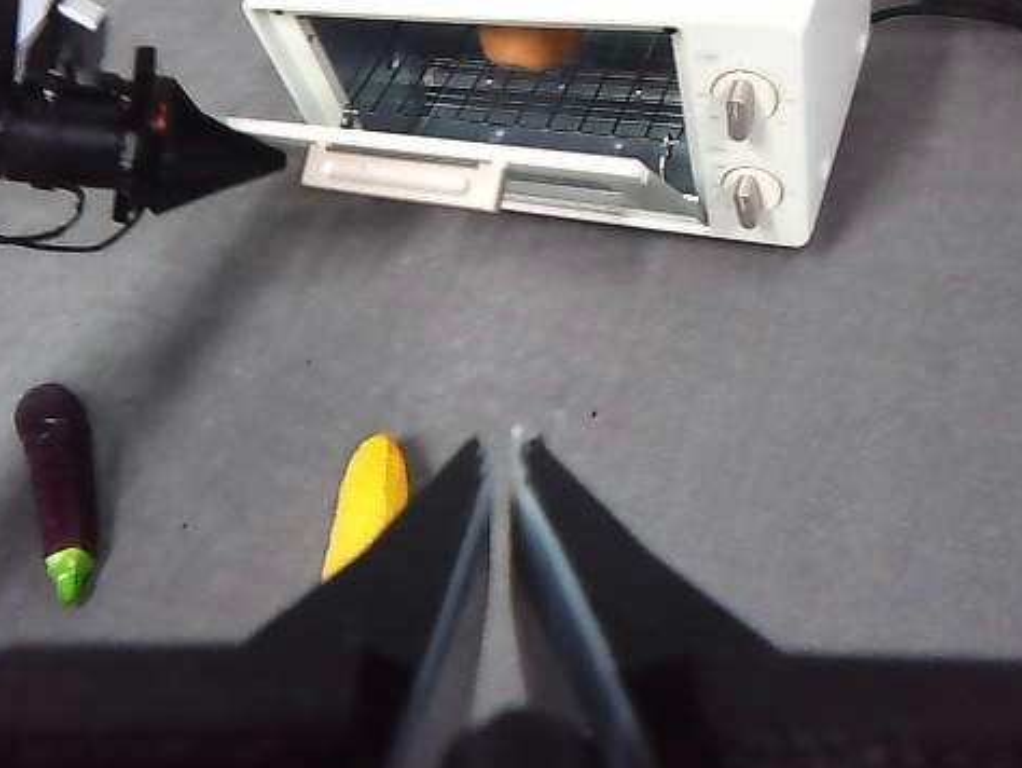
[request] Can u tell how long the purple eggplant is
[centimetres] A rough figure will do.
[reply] 15 centimetres
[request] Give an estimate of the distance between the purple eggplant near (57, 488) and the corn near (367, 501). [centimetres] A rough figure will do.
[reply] 22 centimetres
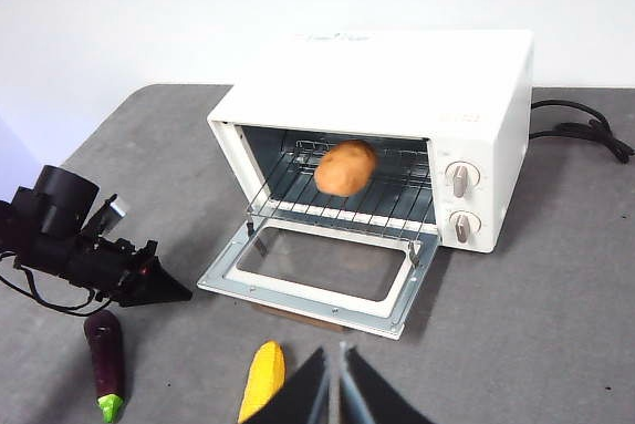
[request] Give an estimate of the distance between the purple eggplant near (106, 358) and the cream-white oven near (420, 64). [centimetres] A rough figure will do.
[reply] 54 centimetres
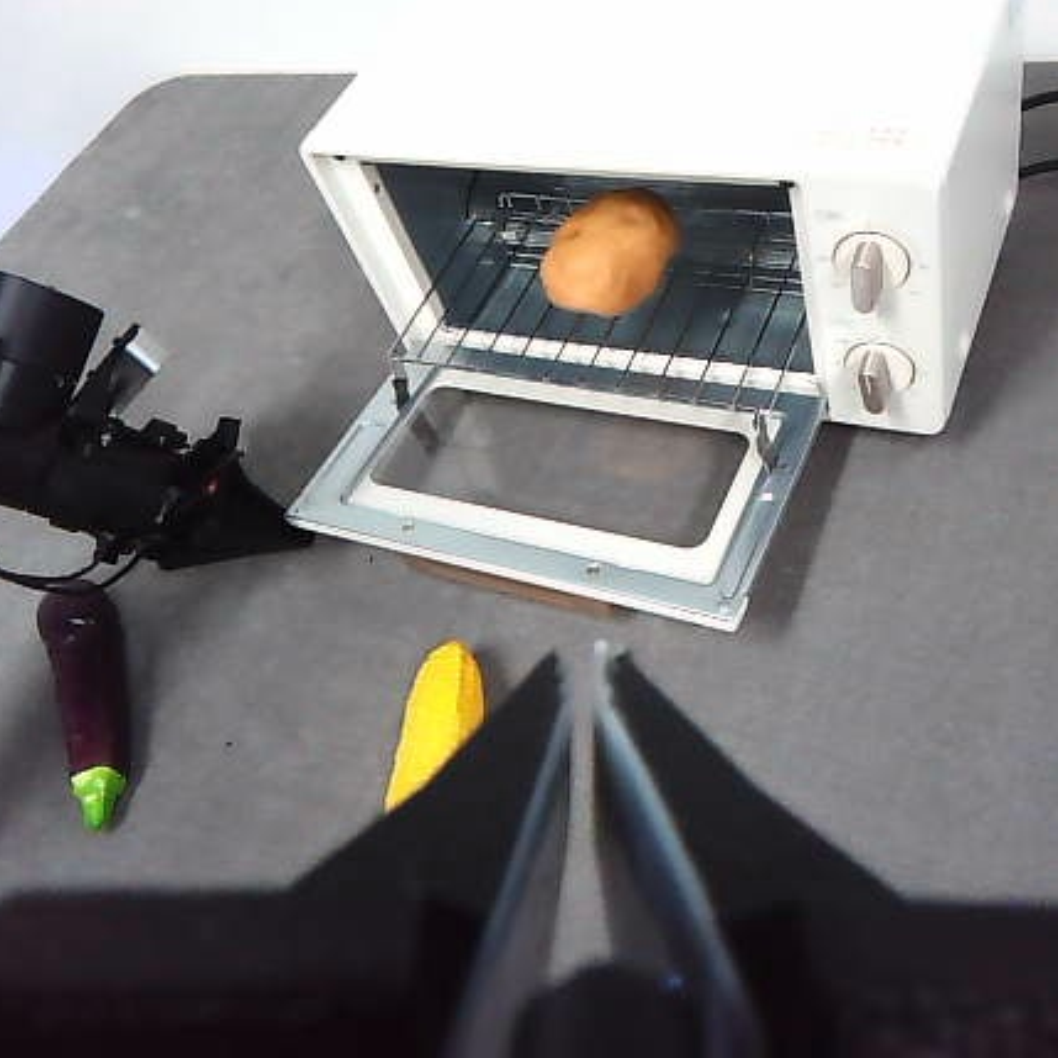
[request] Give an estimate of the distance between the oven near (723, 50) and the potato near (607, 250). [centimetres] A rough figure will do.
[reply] 12 centimetres
